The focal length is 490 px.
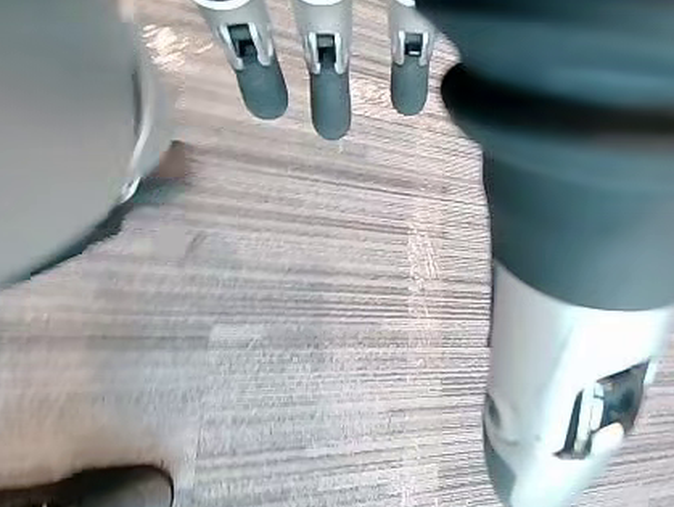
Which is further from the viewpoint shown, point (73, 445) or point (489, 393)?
point (73, 445)

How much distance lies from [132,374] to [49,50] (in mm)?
475

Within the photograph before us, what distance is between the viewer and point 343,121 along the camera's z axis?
0.181m

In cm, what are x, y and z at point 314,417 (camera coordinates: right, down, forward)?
(-2.6, 20.2, 63.2)

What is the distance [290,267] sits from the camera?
0.635 m

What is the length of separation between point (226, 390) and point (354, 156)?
335 mm

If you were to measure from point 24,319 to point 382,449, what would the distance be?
435mm

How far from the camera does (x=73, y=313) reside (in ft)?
1.873

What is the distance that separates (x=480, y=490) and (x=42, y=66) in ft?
2.363

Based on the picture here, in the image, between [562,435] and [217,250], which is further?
[217,250]

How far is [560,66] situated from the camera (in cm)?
5.8

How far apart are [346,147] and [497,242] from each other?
58.9 centimetres

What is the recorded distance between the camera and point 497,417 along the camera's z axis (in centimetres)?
11.8

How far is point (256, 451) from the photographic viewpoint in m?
0.612

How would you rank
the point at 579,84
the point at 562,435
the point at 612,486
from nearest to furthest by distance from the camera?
1. the point at 579,84
2. the point at 562,435
3. the point at 612,486

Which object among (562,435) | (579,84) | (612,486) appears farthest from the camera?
(612,486)

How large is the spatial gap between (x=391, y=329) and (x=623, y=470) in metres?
0.479

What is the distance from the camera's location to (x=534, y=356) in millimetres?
96

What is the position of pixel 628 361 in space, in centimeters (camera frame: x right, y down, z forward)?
(5.3, 2.0, 8.4)

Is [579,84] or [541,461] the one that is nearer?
[579,84]

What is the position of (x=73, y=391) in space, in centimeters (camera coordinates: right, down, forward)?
(-27.3, 14.3, 56.8)

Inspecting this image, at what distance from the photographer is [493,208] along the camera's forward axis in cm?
9.2

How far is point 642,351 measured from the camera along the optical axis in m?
0.082
